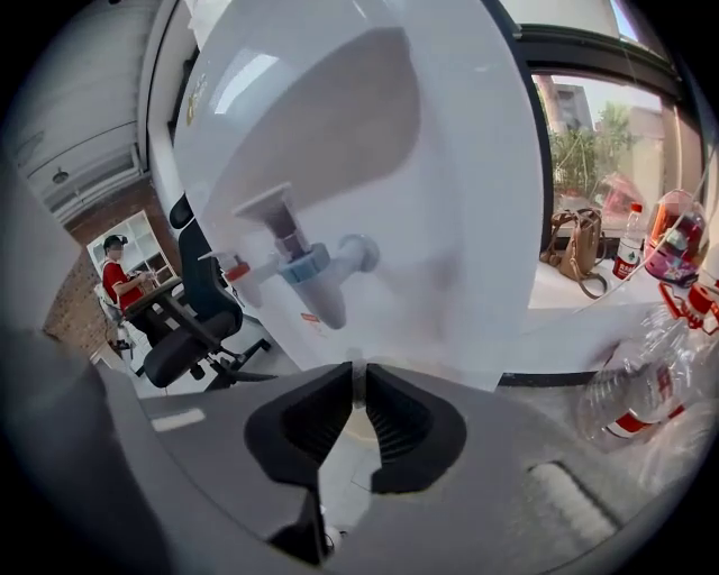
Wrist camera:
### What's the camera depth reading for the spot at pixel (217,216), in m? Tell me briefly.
It's about 0.139 m away.

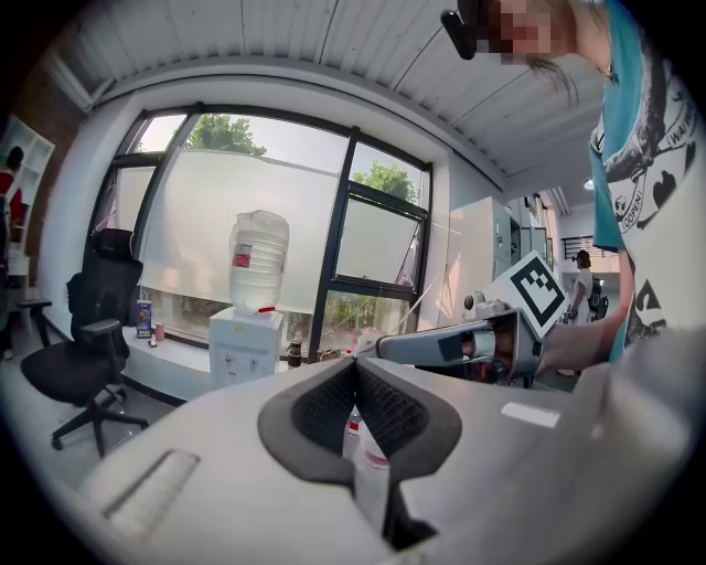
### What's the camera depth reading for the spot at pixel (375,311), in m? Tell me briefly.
It's about 1.637 m away.

